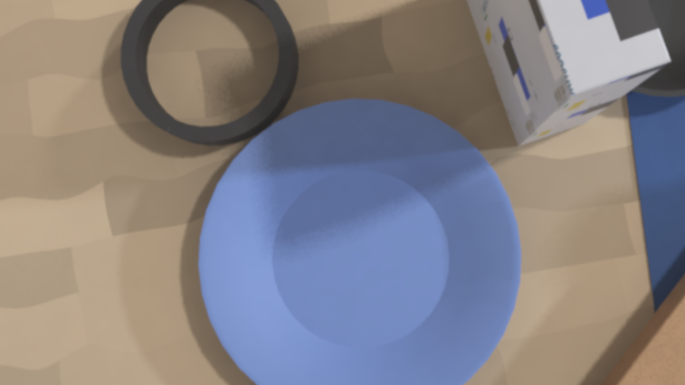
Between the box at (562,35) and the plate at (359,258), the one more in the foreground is the box.
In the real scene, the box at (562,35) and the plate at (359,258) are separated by 0.226 m, point to point.
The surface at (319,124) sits 0.573 m from the camera.
